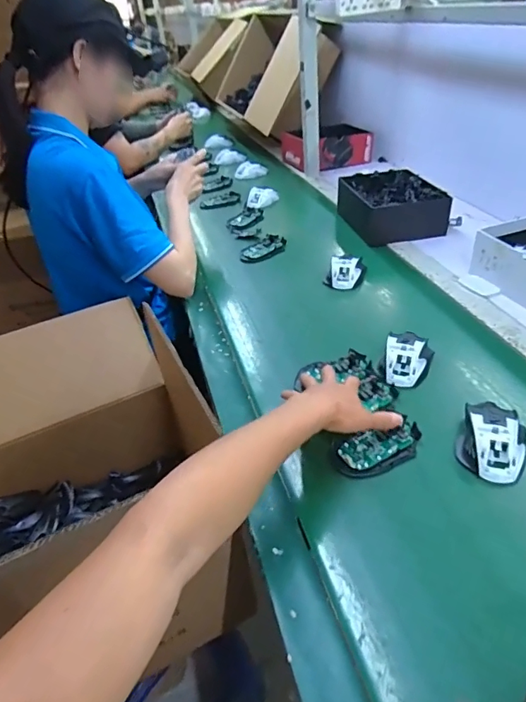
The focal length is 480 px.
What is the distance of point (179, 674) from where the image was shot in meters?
1.08

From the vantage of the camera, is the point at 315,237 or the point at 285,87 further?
the point at 285,87

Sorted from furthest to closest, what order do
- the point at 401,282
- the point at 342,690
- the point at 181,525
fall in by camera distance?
the point at 401,282 > the point at 342,690 > the point at 181,525

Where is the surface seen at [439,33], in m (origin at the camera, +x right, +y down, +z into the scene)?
(0.463, -0.836, 1.256)

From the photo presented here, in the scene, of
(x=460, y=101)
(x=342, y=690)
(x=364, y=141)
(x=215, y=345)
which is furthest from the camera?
(x=364, y=141)

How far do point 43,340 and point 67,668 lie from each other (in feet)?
2.29

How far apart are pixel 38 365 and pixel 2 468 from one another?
18.3cm

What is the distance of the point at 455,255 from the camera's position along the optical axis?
0.96m

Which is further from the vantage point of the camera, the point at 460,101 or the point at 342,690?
the point at 460,101

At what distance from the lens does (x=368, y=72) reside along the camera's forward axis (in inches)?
59.84

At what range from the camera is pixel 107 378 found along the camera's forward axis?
3.125 feet

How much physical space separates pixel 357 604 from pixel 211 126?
2.46 m

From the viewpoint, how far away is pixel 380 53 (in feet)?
4.62

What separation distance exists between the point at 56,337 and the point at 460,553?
721mm

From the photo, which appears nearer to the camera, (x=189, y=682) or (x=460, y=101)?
(x=189, y=682)

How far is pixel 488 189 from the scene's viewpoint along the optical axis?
141.7 cm

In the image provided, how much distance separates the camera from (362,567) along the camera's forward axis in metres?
0.48

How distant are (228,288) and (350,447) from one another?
479 mm

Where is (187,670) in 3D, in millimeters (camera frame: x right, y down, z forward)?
(-171, 719, 1079)

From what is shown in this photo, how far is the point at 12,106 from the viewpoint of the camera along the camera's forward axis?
87.4 cm

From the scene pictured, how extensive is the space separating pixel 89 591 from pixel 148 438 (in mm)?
641

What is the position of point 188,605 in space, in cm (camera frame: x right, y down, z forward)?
(-10.0, 34.0, 64.3)

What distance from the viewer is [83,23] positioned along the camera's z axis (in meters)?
0.84
